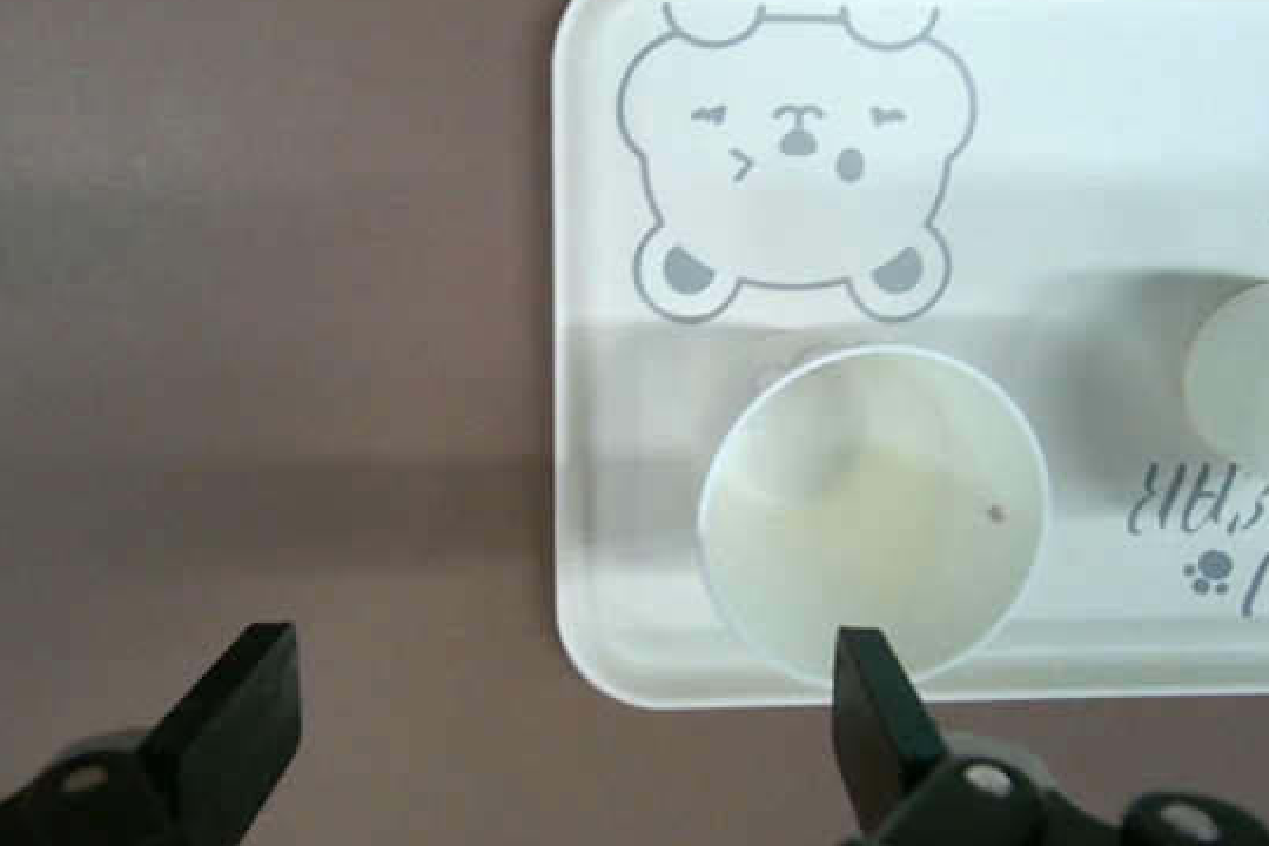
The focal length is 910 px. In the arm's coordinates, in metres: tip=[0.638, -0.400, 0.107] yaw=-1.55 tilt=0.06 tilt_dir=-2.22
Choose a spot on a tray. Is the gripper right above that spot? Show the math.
Tray: pixel (1183, 62)
Where the gripper would land: (571, 497)
Offset right in the picture ≈ 0.180 m
Offset up in the picture ≈ 0.123 m
Picture right, in the arm's axes = (cos(yaw), sin(yaw)) = (cos(-1.55), sin(-1.55)) = (0.021, -1.000)
Picture up, in the arm's axes = (-sin(yaw), cos(yaw)) = (1.000, 0.021)
Move = offset right * picture right + offset up * picture up = 0.180 * (0.021, -1.000) + 0.123 * (1.000, 0.021) = (0.127, -0.177) m
Goal = tip + move = (0.638, -0.400) + (0.127, -0.177) = (0.765, -0.577) m
Length of the move = sqrt(0.127^2 + (-0.177)^2) = 0.218 m
Lined up (within 0.02 m)? 0.218 >= 0.02, so no
